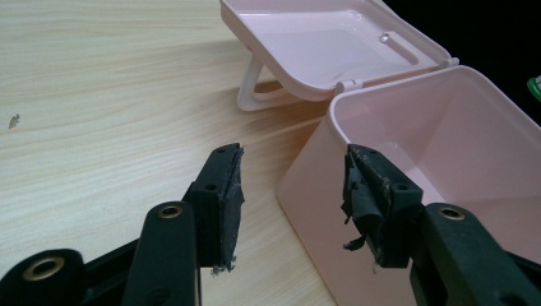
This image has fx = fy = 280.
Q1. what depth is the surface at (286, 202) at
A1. 10.3 in

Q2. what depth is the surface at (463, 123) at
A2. 11.9 in

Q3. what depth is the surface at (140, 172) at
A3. 9.9 in

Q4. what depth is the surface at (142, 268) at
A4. 2.1 in

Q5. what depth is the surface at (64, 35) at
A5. 12.1 in

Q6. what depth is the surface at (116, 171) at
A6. 9.6 in

